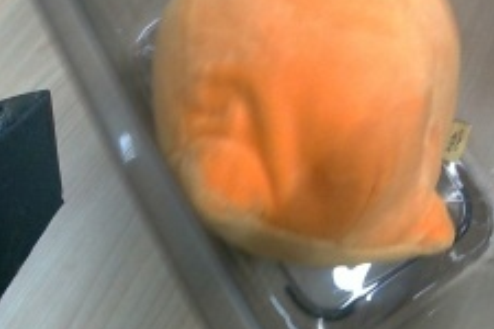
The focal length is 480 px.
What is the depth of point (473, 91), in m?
0.263
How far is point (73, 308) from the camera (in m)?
0.221
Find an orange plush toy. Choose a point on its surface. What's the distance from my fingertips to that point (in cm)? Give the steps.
Where the fingertips would meet: at (275, 128), depth ≈ 11.4 cm
Orange plush toy: at (308, 73), depth ≈ 14.7 cm
Forward = object depth - fingertip depth = 14.7 - 11.4 = 3.3 cm
Right of the fingertips ≈ 1.3 cm
Down from the fingertips ≈ -1.5 cm
Straight-line distance = √(forward² + right² + down²) = √(3.3² + 1.3² + (-1.5)²) = 3.9 cm
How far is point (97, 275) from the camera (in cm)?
22.6
